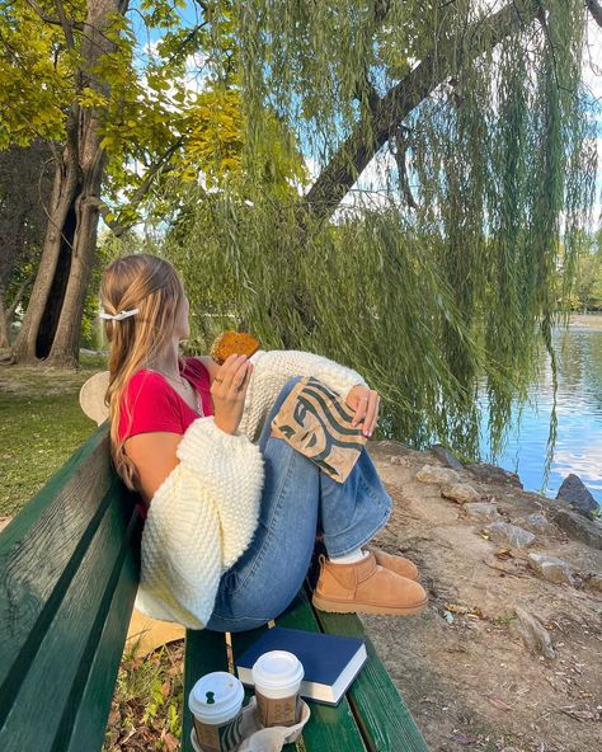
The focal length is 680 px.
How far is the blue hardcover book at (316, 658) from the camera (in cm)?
163.7
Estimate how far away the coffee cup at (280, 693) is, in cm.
139.6
